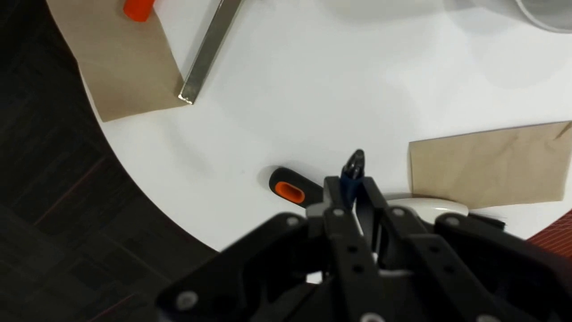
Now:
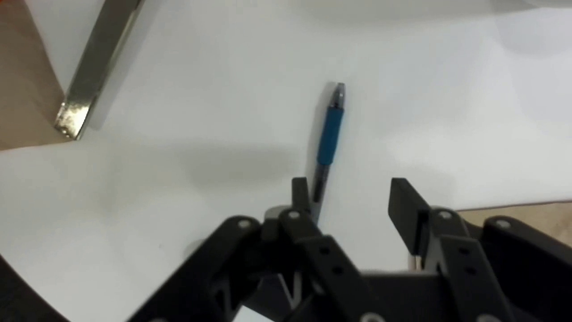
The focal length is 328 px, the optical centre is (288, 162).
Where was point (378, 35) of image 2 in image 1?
[381, 28]
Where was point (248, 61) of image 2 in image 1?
[298, 49]
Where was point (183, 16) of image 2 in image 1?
[258, 23]
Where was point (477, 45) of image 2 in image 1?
[445, 31]
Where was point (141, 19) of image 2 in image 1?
[232, 26]
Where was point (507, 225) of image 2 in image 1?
on the gripper
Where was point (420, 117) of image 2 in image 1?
[409, 79]
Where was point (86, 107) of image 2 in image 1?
[197, 83]
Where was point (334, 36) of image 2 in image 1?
[353, 31]
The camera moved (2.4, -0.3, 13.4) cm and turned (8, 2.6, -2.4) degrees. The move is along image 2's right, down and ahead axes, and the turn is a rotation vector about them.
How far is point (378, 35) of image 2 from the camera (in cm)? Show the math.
In image 1: (381, 28)
Lens distortion: small
Corrected for the turn = (381, 28) rotated by (-8, -2.6, 2.4) degrees = (366, 83)
Disparity in y = 83 − 35 = 48 px
Pixels from centre = 83 − 162 = -79 px
Depth = (focal length × move down − pixels from centre × move ahead) / disparity = (328 × (-0.3) − (-79) × 13.4) / 48 = (-98.4 − (-1058.6)) / 48 = 960.2 / 48 = 20.0 cm
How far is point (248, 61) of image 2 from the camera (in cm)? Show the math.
In image 1: (298, 49)
Lens distortion: small
Corrected for the turn = (298, 49) rotated by (-8, -2.6, 2.4) degrees = (287, 98)
Disparity in x = 287 − 248 = 39 px
Pixels from centre = 287 − 288 = -1 px
Depth = (focal length × move right − pixels from centre × move ahead) / disparity = (328 × 2.4 − (-1) × 13.4) / 39 = (787.2 − (-13.4)) / 39 = 800.6 / 39 = 20.5 cm
